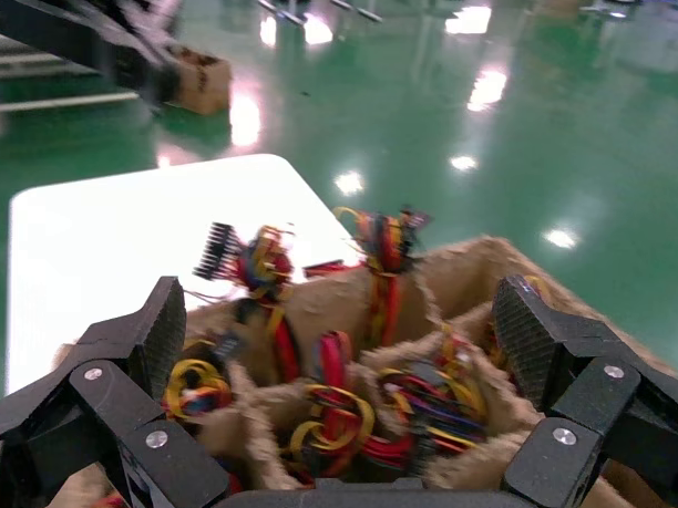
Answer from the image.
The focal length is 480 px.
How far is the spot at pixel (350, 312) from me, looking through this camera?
436 millimeters

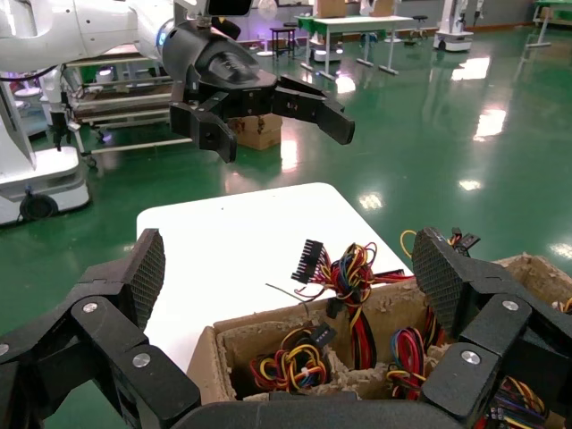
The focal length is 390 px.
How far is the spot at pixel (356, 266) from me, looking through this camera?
375 millimeters

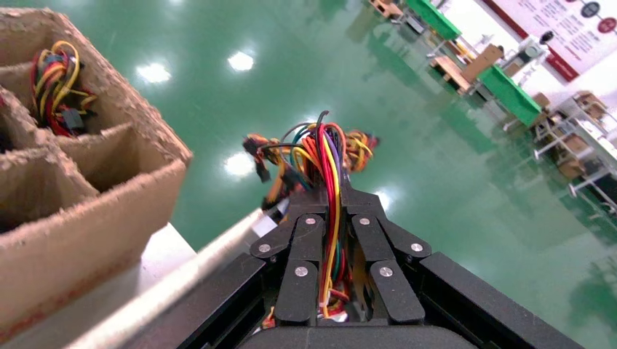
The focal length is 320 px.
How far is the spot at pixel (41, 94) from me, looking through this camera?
327 millimeters

